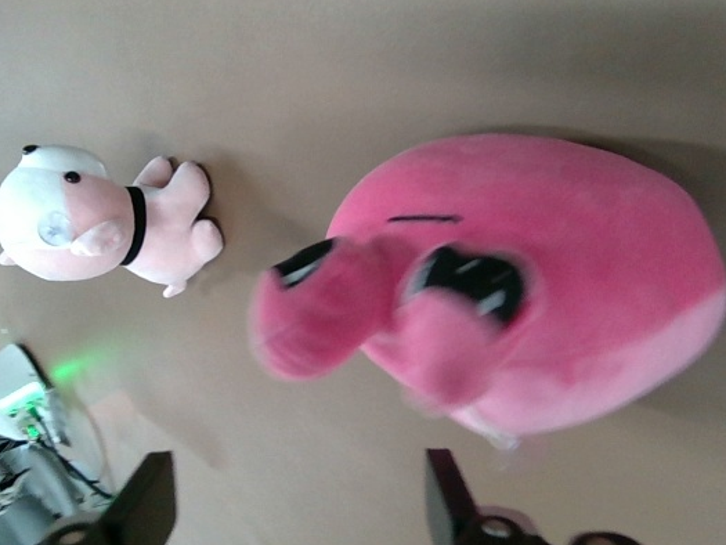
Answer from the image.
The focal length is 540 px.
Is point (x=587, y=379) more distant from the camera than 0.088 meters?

yes

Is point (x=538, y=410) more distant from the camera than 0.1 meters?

yes

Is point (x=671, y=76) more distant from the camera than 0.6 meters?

no

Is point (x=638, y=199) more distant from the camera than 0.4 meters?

no

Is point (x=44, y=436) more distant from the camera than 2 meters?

no

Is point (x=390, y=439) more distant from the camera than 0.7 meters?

no

